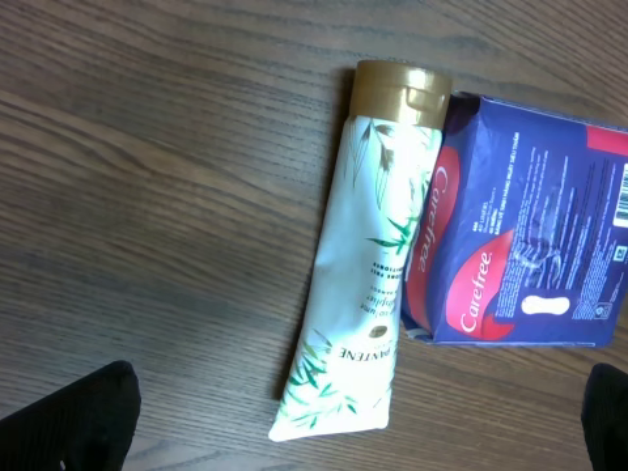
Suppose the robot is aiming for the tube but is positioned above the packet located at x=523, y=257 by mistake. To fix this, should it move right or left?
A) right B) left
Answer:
B
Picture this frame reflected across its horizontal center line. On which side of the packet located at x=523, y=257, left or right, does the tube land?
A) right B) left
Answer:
B
